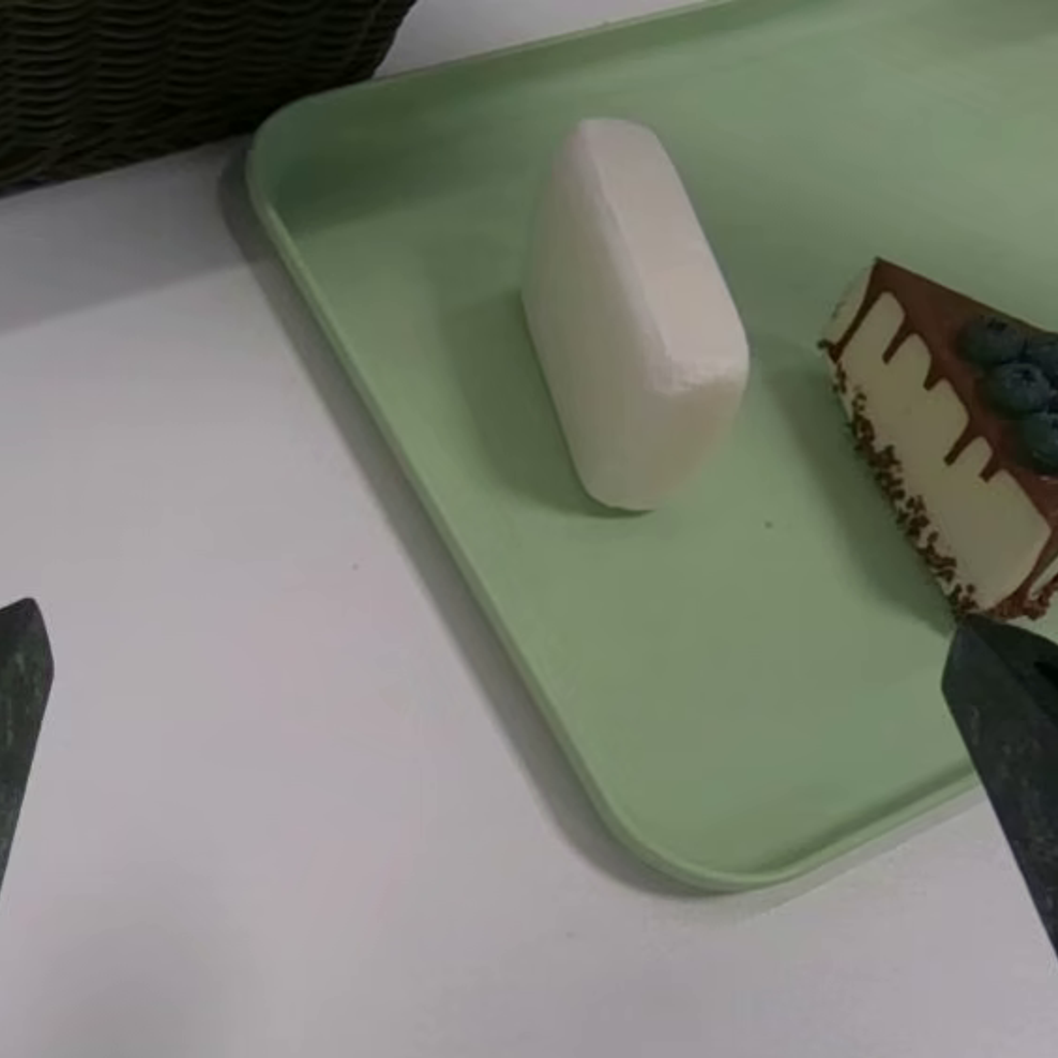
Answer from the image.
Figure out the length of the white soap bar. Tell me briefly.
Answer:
0.090 m.
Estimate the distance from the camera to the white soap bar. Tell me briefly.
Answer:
Looks like 0.280 m.
